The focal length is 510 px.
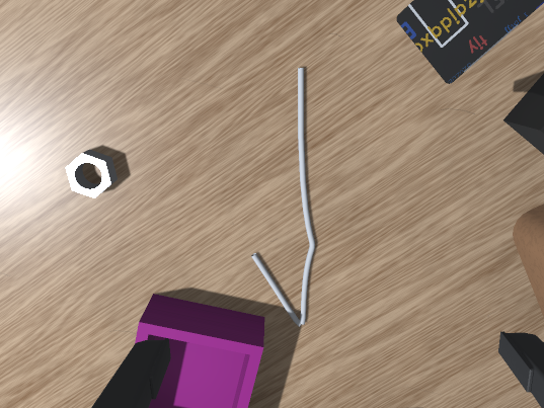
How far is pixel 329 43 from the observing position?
31.0 centimetres

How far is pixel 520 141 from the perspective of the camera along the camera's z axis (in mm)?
326

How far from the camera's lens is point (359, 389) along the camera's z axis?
1.240ft

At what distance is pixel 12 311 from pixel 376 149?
0.907ft

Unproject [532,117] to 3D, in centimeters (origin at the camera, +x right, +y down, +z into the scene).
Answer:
(15.1, -5.0, 29.2)

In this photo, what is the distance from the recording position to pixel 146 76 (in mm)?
316

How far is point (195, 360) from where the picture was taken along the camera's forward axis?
368 mm

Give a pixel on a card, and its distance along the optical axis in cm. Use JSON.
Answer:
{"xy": [473, 12], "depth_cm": 30.4}

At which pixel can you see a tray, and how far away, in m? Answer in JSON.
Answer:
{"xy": [200, 376], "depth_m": 0.372}

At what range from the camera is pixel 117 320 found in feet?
1.190

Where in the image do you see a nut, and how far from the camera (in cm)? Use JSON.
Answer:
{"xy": [82, 182], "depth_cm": 32.7}

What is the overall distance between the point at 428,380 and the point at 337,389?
6.8cm

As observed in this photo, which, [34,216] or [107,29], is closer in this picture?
[107,29]

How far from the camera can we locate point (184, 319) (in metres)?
0.334

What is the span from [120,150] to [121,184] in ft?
0.075

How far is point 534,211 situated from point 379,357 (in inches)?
5.88

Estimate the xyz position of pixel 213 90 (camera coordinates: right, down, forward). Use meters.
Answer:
(-0.037, -0.071, 0.318)

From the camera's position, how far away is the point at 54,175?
334 millimetres

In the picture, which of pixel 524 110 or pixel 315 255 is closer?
pixel 524 110
